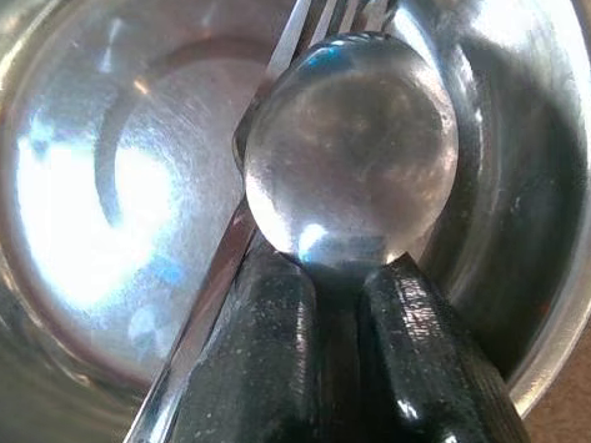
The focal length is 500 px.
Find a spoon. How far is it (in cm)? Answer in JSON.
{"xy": [346, 155], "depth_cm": 7.9}
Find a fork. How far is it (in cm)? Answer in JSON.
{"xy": [316, 5], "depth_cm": 12.6}
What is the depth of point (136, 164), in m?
0.134
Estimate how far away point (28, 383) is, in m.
0.115
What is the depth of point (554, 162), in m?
0.096
